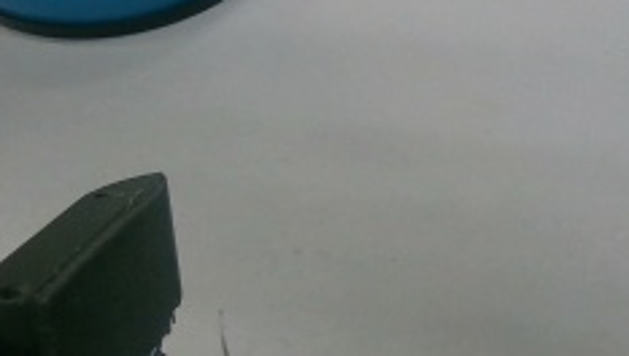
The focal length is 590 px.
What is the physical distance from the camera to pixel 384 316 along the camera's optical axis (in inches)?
6.17

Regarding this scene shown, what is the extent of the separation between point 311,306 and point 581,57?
0.132 meters

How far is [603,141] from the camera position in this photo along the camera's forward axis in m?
0.182

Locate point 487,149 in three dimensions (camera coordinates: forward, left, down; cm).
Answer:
(18.5, -5.6, -0.9)

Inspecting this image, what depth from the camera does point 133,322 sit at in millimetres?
83

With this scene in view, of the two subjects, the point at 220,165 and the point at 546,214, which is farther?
the point at 220,165

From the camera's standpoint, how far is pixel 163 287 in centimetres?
9.1

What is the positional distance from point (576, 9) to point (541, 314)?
5.05 inches

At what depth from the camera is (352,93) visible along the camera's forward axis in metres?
0.206

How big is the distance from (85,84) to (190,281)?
9.3 centimetres

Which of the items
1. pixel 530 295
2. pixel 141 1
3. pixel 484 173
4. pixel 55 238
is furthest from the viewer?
pixel 141 1

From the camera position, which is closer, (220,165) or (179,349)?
(179,349)

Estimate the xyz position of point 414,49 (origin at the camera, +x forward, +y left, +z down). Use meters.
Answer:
(0.215, -0.037, -0.047)

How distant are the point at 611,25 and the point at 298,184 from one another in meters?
0.133

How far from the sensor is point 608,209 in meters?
0.167

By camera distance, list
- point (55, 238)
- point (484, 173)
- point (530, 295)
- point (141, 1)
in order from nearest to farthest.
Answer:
point (55, 238) < point (530, 295) < point (484, 173) < point (141, 1)

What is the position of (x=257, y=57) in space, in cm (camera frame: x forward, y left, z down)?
(22.0, 2.0, -4.4)

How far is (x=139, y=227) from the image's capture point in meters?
0.086

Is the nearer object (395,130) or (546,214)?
(546,214)

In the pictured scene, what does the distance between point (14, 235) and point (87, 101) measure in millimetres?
55

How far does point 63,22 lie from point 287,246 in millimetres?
130

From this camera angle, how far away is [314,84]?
0.210 meters

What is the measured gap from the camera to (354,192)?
0.181m
